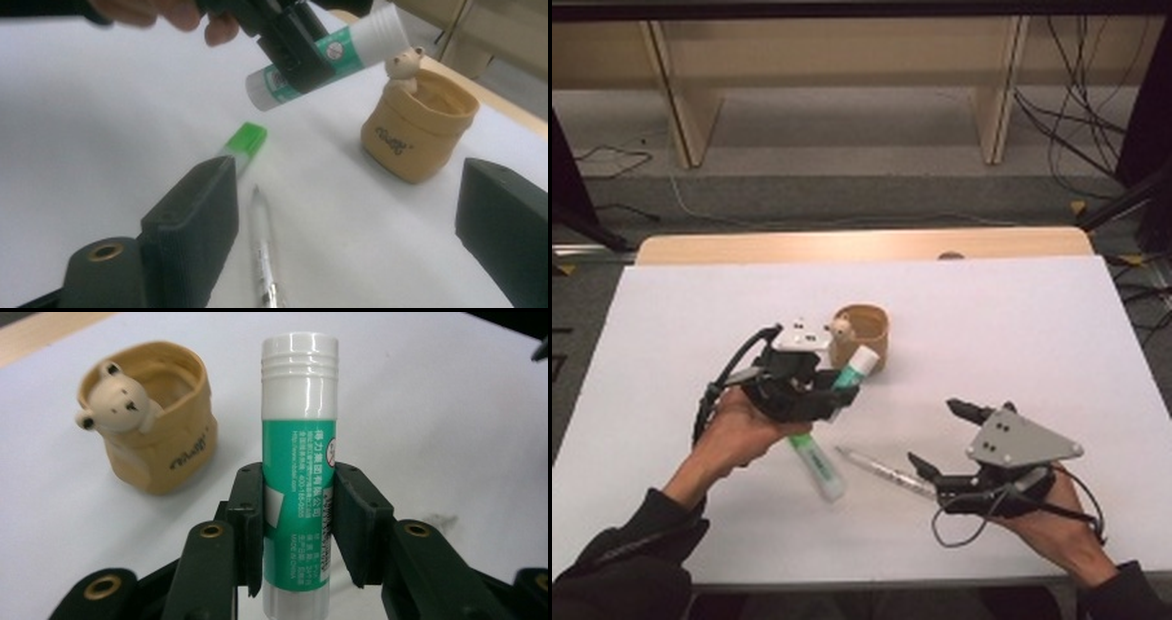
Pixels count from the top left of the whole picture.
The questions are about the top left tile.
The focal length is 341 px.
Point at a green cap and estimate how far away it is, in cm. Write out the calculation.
Position in the image: (244, 141)
Edges: (237, 132), (259, 148)
Apparent size = √((259 − 237)² + (148 − 132)²) = 27 px
Physical size ≈ 2.4 cm
Depth = focal length × physical size ÷ apparent size = 341 × 2.4 ÷ 27 = 30.3 cm
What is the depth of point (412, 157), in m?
0.286
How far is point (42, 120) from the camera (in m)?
0.278
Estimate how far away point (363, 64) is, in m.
0.184
